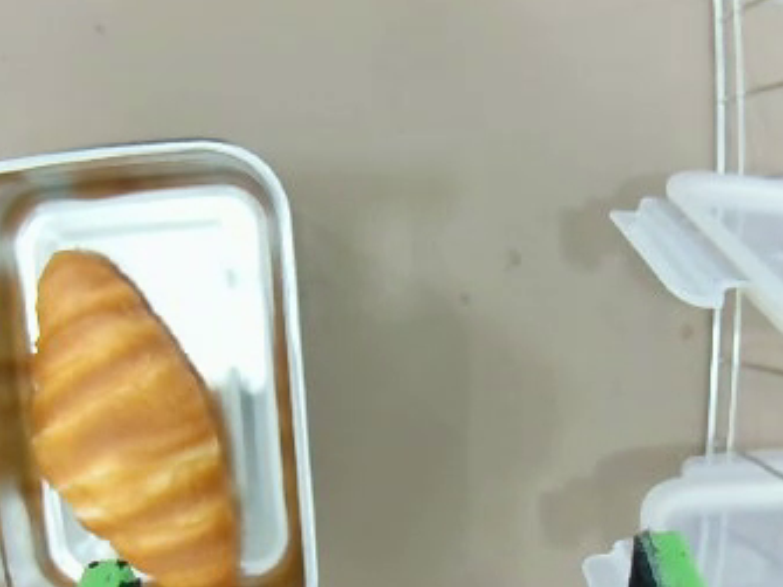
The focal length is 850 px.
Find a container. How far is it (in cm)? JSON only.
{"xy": [188, 213], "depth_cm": 32.6}
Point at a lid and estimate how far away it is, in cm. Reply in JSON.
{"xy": [779, 237], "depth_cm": 26.6}
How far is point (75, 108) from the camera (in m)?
0.321
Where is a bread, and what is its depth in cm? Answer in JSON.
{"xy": [129, 447], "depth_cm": 29.6}
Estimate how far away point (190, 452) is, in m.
0.306
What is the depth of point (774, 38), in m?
0.330
